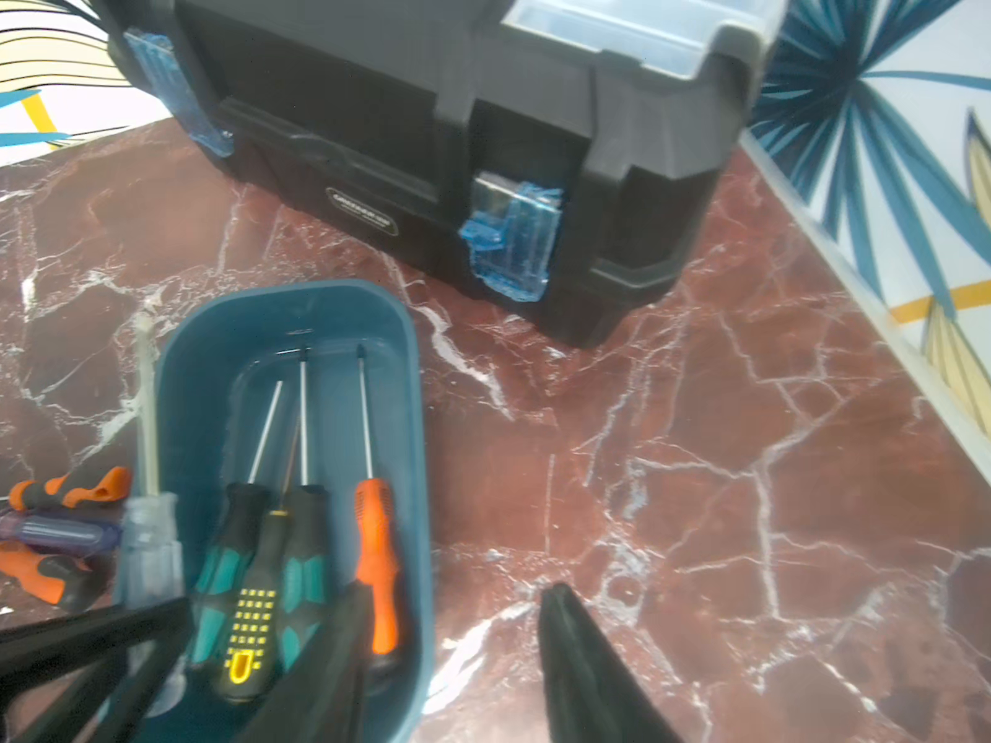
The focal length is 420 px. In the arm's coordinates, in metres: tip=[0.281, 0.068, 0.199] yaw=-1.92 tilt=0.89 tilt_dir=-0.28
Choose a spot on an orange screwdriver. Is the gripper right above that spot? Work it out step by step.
Orange screwdriver: at (378, 568)
Where the gripper would land: (480, 583)
Gap right in the picture ≈ -0.059 m
Gap up in the picture ≈ 0.008 m
Picture right, in the arm's axes = (cos(yaw), sin(yaw)) = (cos(-1.92), sin(-1.92)) = (-0.342, -0.940)
Picture up, in the arm's axes = (-sin(yaw), cos(yaw)) = (0.940, -0.342)
Move = gap right × picture right + gap up × picture up = -0.059 × (-0.342, -0.940) + 0.008 × (0.940, -0.342) = (0.028, 0.053) m
New position = tip + move = (0.281, 0.068) + (0.028, 0.053) = (0.309, 0.121) m
Length of the move = √(0.028² + 0.053²) = 0.060 m
Lined up (within 0.02 m)? 0.060 ≥ 0.02, so no
